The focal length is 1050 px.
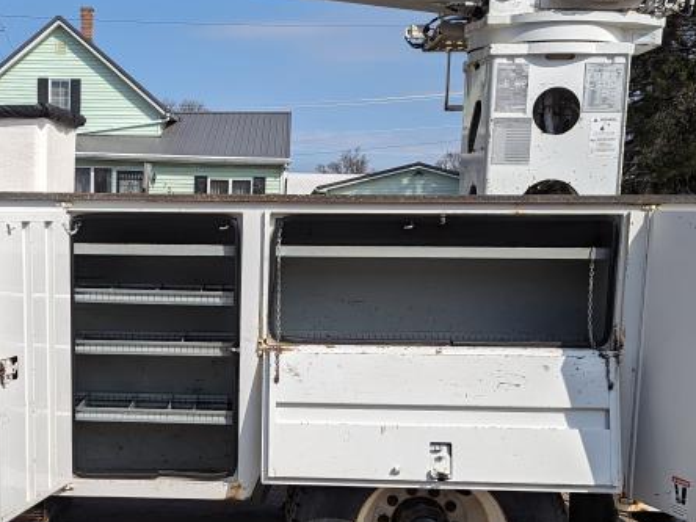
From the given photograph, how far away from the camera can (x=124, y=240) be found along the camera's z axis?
542 centimetres

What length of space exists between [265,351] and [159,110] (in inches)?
1097

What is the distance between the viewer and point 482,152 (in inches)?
229

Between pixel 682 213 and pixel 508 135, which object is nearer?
pixel 682 213

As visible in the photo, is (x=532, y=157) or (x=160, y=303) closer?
(x=160, y=303)

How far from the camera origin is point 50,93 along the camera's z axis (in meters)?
31.2

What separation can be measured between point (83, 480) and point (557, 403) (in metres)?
2.06

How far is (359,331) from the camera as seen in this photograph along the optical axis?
16.7 ft

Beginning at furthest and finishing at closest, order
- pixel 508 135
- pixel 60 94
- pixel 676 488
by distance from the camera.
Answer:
1. pixel 60 94
2. pixel 508 135
3. pixel 676 488

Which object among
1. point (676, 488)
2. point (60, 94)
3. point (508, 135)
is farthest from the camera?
point (60, 94)

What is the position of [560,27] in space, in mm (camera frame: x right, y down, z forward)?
(1016, -1134, 5579)

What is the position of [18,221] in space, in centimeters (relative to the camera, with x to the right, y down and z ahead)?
(-130, -16, 404)

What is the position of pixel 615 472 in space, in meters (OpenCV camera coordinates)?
(1.08, 0.88, 4.49)

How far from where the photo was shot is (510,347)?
4568 mm

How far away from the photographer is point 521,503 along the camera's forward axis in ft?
15.2

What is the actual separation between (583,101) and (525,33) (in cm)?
44

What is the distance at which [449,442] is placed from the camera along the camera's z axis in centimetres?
443

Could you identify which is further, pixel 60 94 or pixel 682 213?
pixel 60 94

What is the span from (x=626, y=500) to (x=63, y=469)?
244 cm

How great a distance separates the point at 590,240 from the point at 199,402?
1.94 metres

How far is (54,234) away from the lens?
4400 mm

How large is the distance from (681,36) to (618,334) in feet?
82.9

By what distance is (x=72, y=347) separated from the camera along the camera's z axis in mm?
4539
